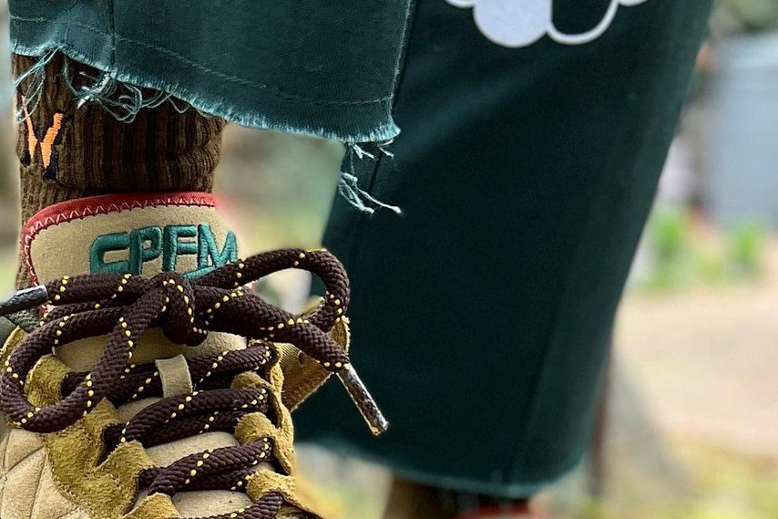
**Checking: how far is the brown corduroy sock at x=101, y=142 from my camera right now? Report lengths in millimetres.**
738 mm

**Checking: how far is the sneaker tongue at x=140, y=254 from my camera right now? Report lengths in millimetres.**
747 mm

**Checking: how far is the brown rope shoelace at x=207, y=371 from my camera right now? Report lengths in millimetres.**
739 mm

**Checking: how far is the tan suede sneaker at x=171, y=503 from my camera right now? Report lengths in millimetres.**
711 mm

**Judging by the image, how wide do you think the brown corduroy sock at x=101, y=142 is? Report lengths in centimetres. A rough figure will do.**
8 cm

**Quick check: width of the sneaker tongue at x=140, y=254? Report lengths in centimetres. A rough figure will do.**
8 cm

